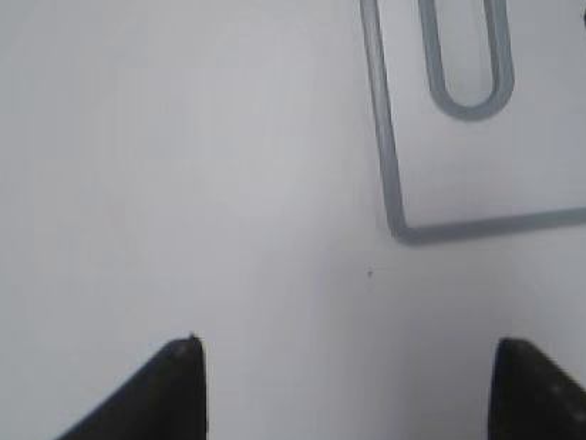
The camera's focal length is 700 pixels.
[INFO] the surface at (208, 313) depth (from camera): 35 centimetres
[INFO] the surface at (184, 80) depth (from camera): 34 centimetres
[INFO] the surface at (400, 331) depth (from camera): 34 centimetres
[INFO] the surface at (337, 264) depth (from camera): 34 centimetres
